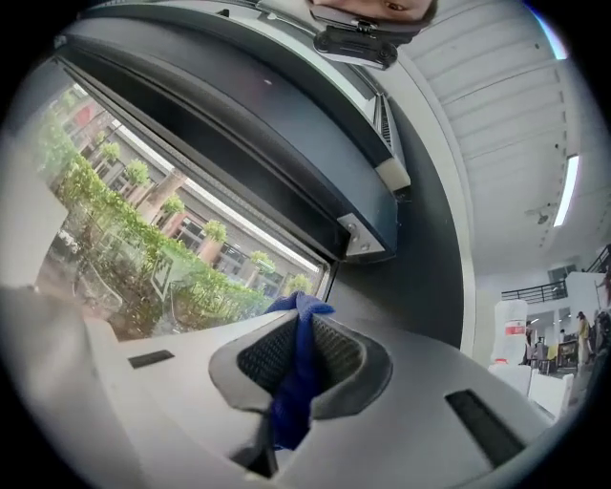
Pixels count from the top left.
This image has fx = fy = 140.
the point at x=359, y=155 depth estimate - 0.11 m
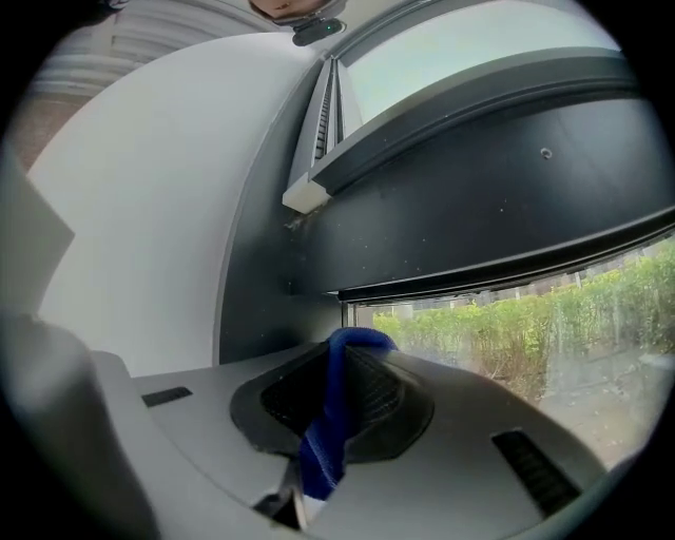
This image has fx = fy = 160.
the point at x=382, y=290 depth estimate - 0.12 m
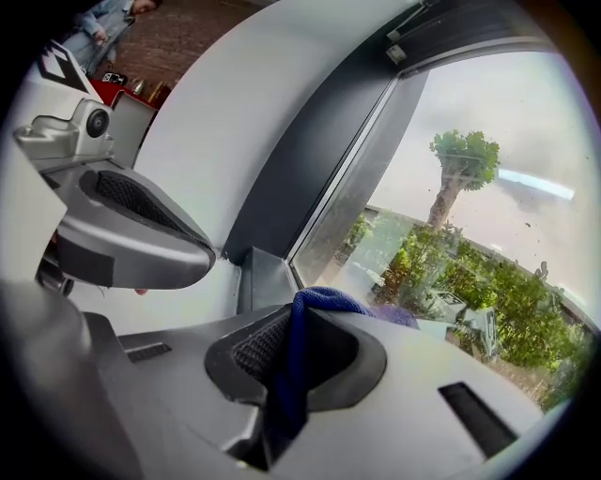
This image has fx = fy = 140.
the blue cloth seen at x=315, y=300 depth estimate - 0.10 m
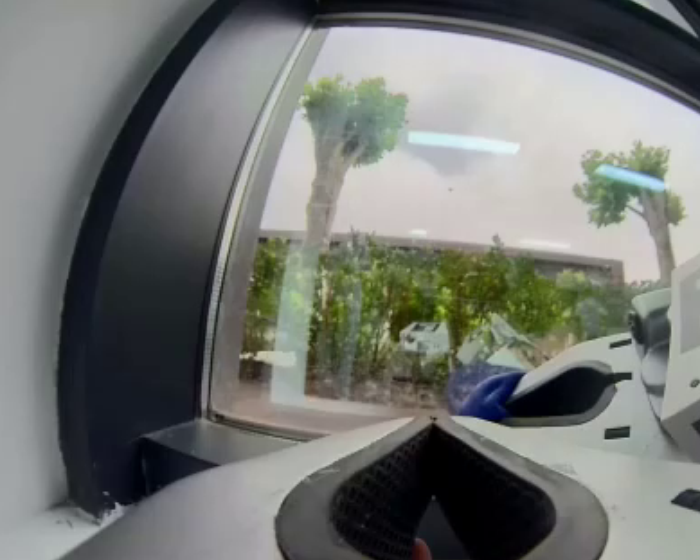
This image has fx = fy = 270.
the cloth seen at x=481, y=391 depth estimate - 0.16 m
